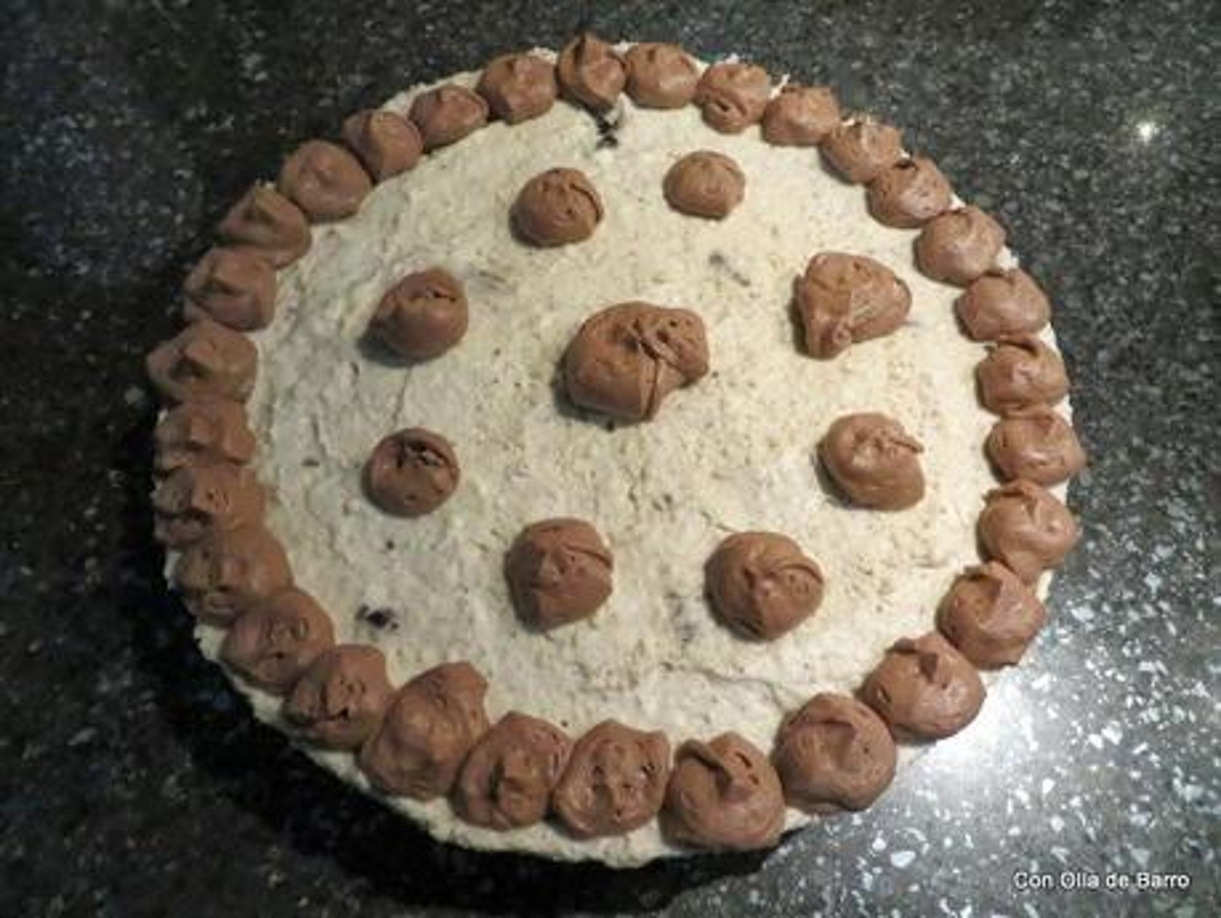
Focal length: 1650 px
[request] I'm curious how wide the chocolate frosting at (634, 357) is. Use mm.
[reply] 38 mm
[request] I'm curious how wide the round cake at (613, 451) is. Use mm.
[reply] 241 mm
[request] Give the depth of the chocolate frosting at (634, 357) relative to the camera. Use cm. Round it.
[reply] 42 cm
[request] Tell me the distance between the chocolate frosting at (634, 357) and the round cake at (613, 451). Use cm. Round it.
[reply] 3 cm
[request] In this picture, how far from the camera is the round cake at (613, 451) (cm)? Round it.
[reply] 43 cm
